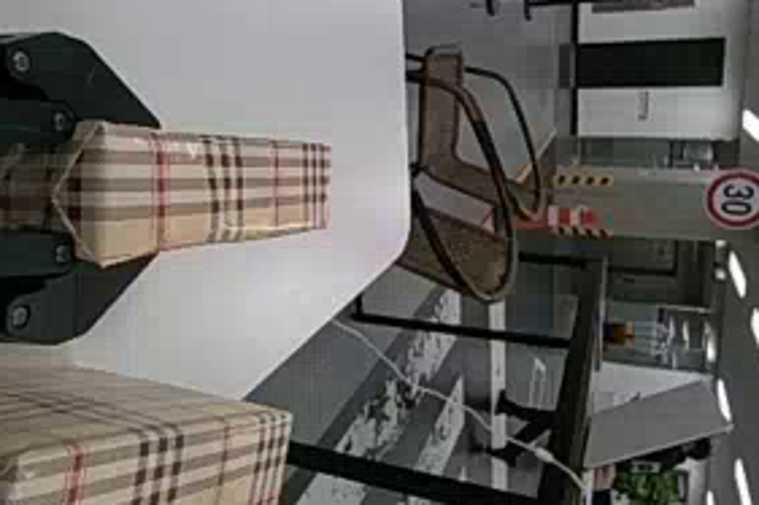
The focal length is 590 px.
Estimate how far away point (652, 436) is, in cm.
104.2
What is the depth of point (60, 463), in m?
0.116
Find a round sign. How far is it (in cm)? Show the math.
Position in the image: (738, 198)
Edges: (740, 171), (740, 228)
Apparent span = 228 - 171 = 57 px
Real span: about 41.9 cm
Distance = focal length * real span / apparent span = 590 * 41.9 / 57 = 433.7 cm
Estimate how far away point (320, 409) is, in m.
2.118
